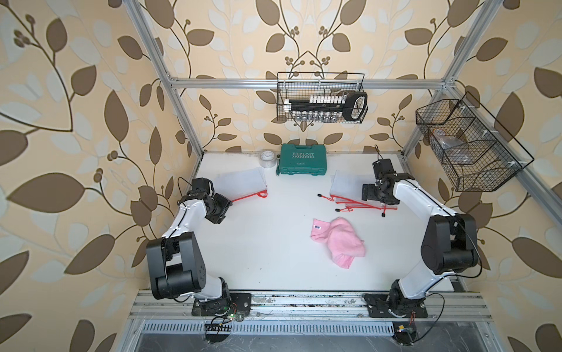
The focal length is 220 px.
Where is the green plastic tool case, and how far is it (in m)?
(311, 160), 1.149 m
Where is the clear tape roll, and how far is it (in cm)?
(267, 159), 119.2 cm
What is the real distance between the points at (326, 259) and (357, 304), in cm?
18.1
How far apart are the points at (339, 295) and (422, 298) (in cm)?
26.7
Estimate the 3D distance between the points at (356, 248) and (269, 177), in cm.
53.6
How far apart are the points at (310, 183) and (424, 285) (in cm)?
63.8
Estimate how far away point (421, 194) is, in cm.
56.9
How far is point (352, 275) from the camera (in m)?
0.836
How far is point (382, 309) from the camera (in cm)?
74.1
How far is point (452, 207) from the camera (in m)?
0.922
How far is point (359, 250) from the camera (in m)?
0.842
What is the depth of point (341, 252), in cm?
81.4
